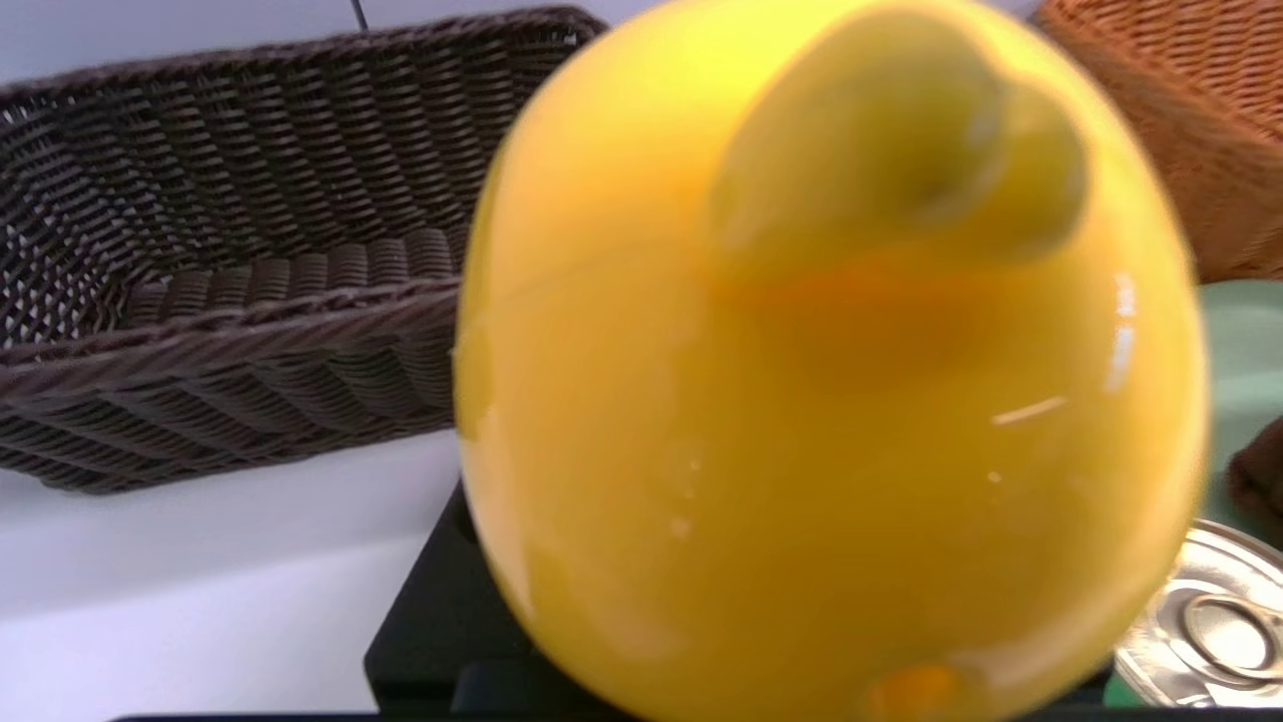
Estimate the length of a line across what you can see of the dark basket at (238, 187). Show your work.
Real size ≈ 18.7 cm
Edges: (274, 46), (330, 449)
Size in pixels = sqrt((330 - 274)^2 + (449 - 46)^2) = 407 px
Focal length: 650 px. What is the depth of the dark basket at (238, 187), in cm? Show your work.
Depth = focal length * real size / size in pixels = 650 * 18.7 / 407 = 29.9 cm
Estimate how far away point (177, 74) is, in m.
0.289
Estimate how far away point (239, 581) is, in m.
0.244
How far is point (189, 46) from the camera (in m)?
0.300
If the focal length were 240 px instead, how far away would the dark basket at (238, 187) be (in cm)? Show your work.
Depth = focal length * real size / size in pixels = 240 * 18.7 / 407 = 11.0 cm
